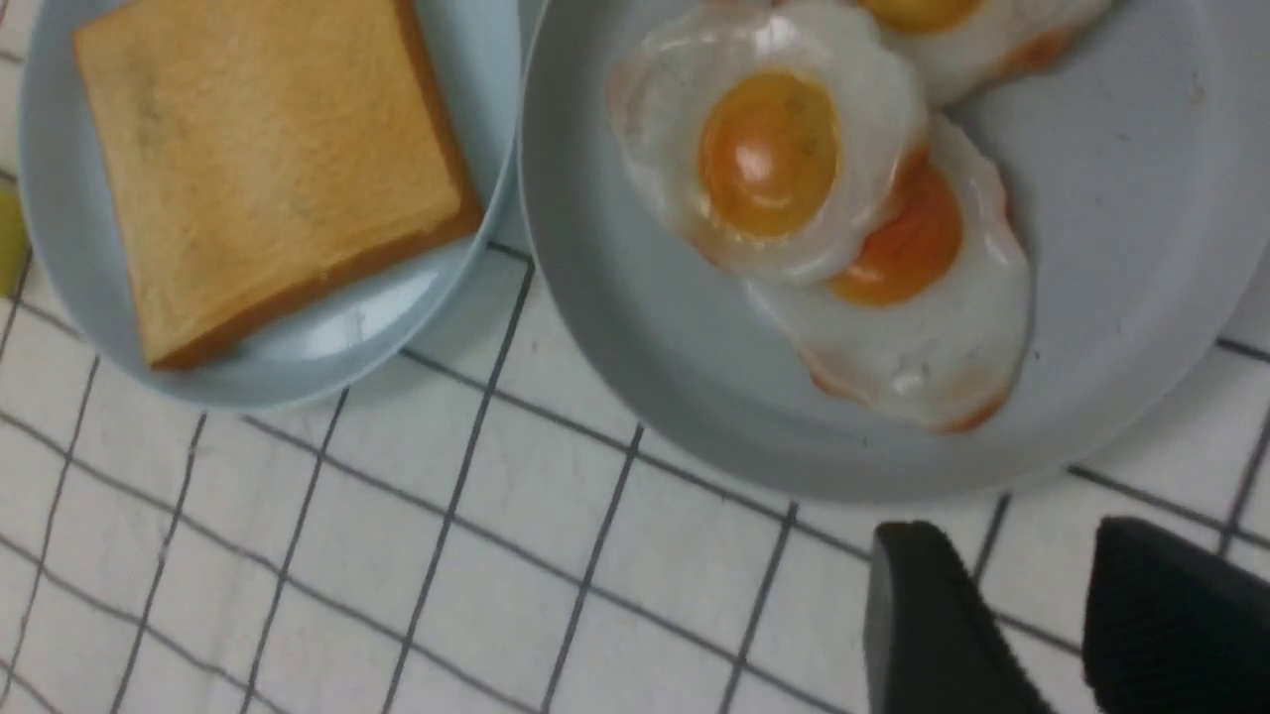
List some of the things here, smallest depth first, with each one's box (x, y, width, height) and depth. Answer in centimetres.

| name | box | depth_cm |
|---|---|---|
| gray plate | [520, 0, 750, 501] | 22.8 |
| fried egg | [746, 117, 285, 315] | 23.6 |
| fried egg | [606, 0, 323, 284] | 23.9 |
| toast slice | [73, 0, 410, 370] | 28.2 |
| light blue plate | [20, 0, 504, 410] | 28.3 |
| yellow object | [0, 187, 29, 110] | 32.7 |

